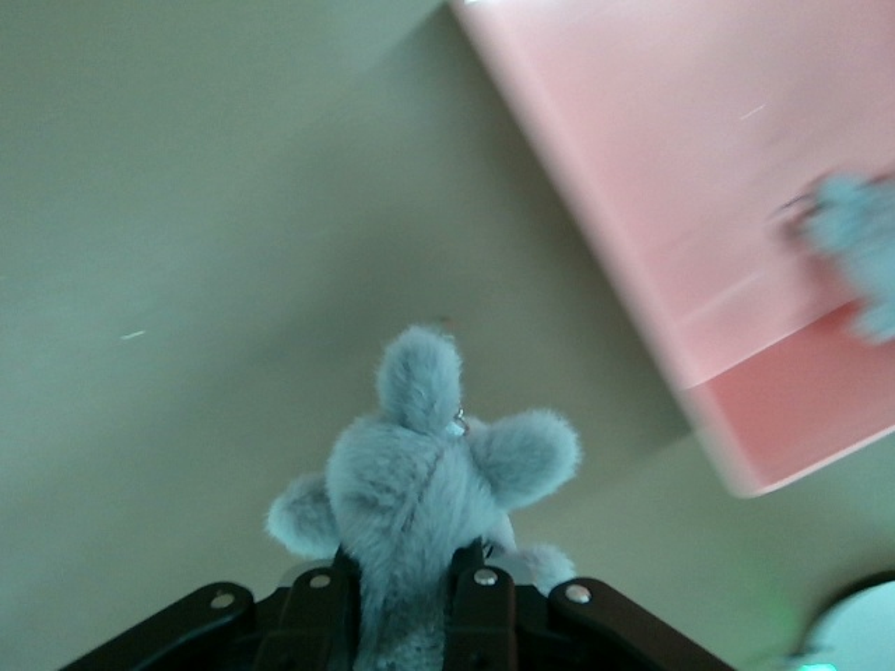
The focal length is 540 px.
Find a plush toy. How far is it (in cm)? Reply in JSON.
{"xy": [421, 481], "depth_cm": 13.5}
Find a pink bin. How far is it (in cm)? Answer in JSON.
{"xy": [678, 118], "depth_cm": 31.2}
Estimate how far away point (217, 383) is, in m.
0.371
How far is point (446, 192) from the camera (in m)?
0.323
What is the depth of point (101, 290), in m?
0.339
